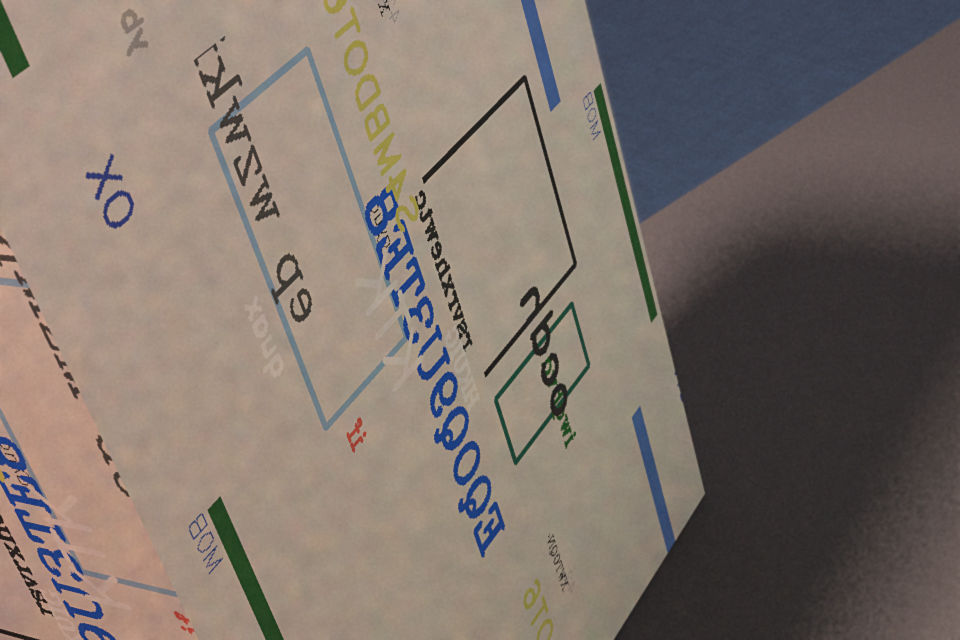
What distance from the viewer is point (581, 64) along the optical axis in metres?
0.369

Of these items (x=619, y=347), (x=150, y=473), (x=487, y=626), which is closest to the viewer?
(x=150, y=473)

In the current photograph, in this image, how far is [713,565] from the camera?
1.376 feet

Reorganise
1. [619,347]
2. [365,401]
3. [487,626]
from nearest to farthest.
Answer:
[365,401] → [487,626] → [619,347]

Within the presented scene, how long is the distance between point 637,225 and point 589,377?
40 mm

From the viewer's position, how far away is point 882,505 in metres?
0.421

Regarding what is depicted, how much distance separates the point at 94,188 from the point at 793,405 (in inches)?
10.30

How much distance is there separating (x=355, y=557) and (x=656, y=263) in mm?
252

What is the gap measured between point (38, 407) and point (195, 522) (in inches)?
1.31

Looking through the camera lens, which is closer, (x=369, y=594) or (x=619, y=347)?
(x=369, y=594)

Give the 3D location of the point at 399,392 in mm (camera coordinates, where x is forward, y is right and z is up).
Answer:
(322, -16, -14)

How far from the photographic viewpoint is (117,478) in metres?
0.262

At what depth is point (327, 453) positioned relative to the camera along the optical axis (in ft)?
1.000

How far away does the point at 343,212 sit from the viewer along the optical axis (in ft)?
0.993

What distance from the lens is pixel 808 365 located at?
0.478 metres

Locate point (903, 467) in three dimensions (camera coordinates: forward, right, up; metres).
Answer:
(0.431, 0.109, -0.038)

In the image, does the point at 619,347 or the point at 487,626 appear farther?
the point at 619,347

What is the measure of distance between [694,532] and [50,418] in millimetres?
213

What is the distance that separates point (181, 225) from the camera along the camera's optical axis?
0.268 m

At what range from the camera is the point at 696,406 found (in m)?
0.476

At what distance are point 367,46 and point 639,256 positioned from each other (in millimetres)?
117

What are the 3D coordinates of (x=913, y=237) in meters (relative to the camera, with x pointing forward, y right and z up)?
(0.519, 0.135, 0.026)

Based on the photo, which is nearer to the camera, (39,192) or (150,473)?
(39,192)
